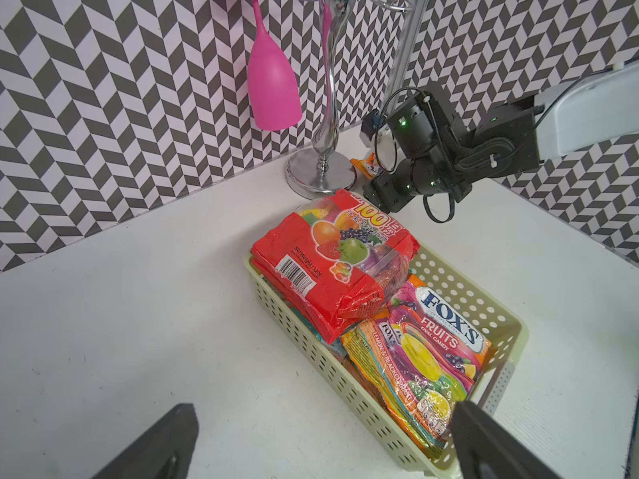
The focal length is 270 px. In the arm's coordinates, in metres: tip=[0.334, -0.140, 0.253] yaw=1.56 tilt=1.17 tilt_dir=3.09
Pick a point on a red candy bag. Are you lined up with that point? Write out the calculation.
Red candy bag: pixel (334, 256)
Going straight down, the gripper lands at: (286, 464)
Gap right in the picture ~ 0.044 m
Gap up in the picture ~ 0.175 m
Picture right, in the arm's axes = (cos(yaw), sin(yaw)) = (cos(1.56), sin(1.56)) = (0.011, 1.000)
Picture up, in the arm's axes = (-sin(yaw), cos(yaw)) = (-1.000, 0.011)
Move = gap right * picture right + gap up * picture up = 0.044 * (0.011, 1.000) + 0.175 * (-1.000, 0.011) = (-0.175, 0.046) m
Target = tip + move = (0.334, -0.140) + (-0.175, 0.046) = (0.159, -0.094) m
Distance to move = sqrt((-0.175)**2 + 0.046**2) = 0.181 m
Lined up (within 0.02 m)? 0.181 >= 0.02, so no
